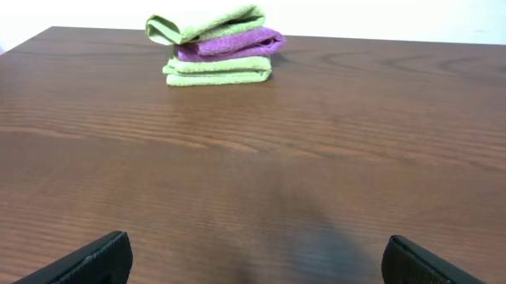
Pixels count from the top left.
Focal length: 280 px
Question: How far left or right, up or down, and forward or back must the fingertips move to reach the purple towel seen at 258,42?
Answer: Move the gripper 0.6 centimetres to the right, 3.5 centimetres up and 37.9 centimetres forward.

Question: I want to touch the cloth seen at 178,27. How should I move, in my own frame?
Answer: Should be 9.8 centimetres to the left, 5.9 centimetres up and 31.2 centimetres forward.

